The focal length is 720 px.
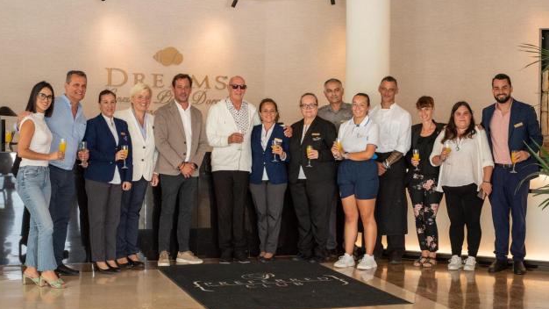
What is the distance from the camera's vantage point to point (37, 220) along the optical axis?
569cm

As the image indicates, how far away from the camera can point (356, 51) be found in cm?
844

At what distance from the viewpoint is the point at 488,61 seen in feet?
30.6

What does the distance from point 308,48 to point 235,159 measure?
3550mm

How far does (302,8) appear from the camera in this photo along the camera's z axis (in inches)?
404

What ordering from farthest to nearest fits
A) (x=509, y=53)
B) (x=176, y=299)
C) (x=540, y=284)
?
(x=509, y=53), (x=540, y=284), (x=176, y=299)

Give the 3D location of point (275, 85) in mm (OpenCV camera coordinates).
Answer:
(19, -989, 10345)

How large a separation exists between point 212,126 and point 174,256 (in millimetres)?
1391

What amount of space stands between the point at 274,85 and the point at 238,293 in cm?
520

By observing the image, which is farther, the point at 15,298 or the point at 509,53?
the point at 509,53

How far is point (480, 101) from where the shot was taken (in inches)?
367

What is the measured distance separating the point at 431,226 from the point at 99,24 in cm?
549

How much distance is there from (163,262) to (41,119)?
6.45 ft

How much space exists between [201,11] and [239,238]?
424 cm

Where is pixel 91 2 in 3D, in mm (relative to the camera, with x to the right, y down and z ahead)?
(-2523, -2099, 9943)

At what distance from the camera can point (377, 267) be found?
708 cm

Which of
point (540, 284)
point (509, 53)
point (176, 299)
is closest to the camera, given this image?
point (176, 299)

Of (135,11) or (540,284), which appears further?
(135,11)

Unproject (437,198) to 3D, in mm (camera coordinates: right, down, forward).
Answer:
(1601, 436, 7087)

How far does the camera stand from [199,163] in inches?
282

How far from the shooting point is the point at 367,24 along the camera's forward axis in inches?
331

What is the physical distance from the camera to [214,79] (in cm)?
1030

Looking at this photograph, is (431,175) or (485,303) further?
(431,175)
